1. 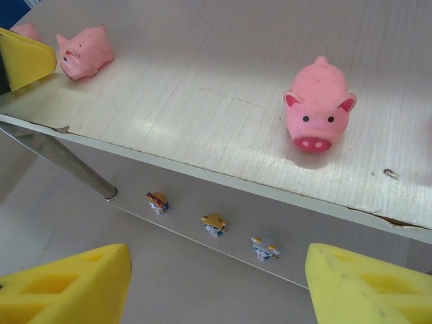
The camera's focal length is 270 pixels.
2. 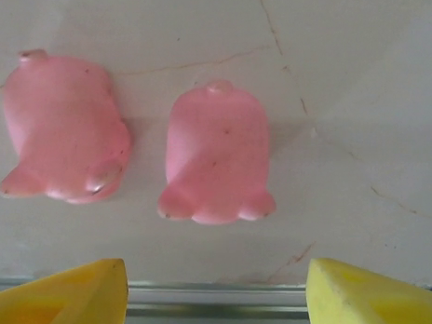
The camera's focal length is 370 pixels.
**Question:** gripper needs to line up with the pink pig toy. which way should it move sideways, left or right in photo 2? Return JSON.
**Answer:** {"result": "left"}

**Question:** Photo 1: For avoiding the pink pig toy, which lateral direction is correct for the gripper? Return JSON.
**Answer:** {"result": "left"}

